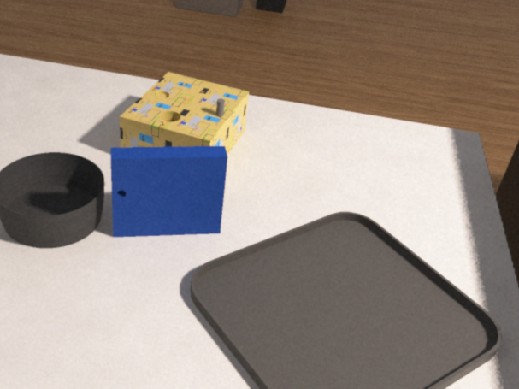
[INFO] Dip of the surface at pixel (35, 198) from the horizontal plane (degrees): 0
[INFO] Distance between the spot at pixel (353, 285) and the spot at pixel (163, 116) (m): 0.365
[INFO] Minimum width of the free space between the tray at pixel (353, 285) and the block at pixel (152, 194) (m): 0.049
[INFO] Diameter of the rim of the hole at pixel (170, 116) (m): 0.031
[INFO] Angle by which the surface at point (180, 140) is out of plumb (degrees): 0
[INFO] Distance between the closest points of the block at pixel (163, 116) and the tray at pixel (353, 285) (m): 0.150
